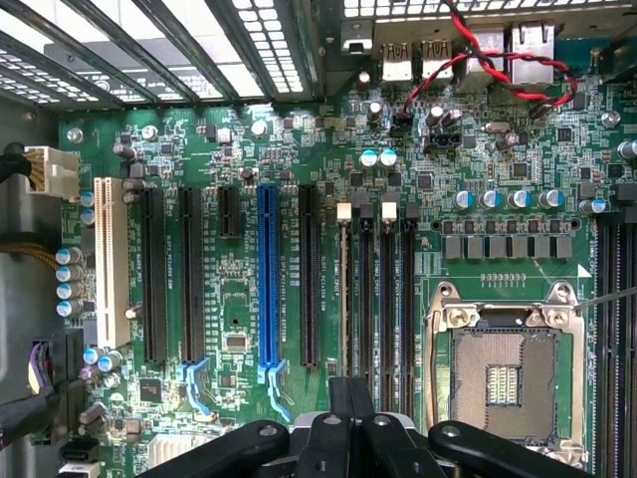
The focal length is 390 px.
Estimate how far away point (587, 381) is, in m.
0.190
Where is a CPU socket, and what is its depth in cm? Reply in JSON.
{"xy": [503, 374], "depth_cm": 19.3}
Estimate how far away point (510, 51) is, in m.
0.163
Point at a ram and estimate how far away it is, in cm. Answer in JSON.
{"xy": [343, 289], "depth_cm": 18.9}
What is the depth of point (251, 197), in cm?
20.2
